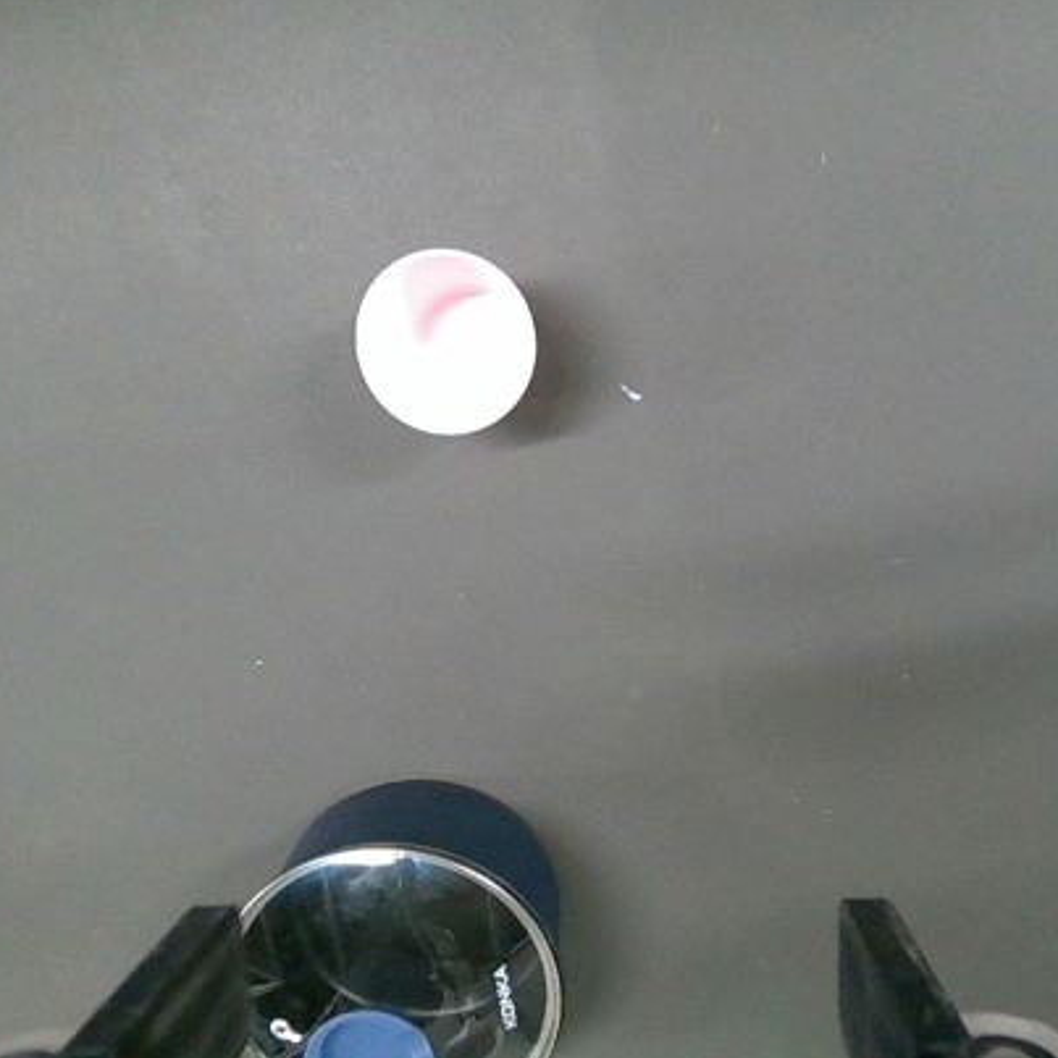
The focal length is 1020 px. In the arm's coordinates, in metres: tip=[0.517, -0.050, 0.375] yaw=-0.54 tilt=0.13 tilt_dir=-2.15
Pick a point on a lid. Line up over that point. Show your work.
Lid: pixel (405, 980)
Spot straight below the gripper: (593, 546)
Error right in the picture: about -0.100 m
Error up in the picture: about -0.212 m
Picture right, in the arm's axes = (cos(yaw), sin(yaw)) = (cos(-0.54), sin(-0.54)) = (0.858, -0.514)
Picture up, in the arm's axes = (-sin(yaw), cos(yaw)) = (0.514, 0.858)
Move = error right * picture right + error up * picture up = -0.100 * (0.858, -0.514) + (-0.212) * (0.514, 0.858) = (-0.195, -0.130) m
New position = tip + move = (0.517, -0.050) + (-0.195, -0.130) = (0.322, -0.180) m
Length of the move = sqrt((-0.195)^2 + (-0.130)^2) = 0.234 m
Lined up to begin with (within 0.02 m)? 0.234 >= 0.02, so no
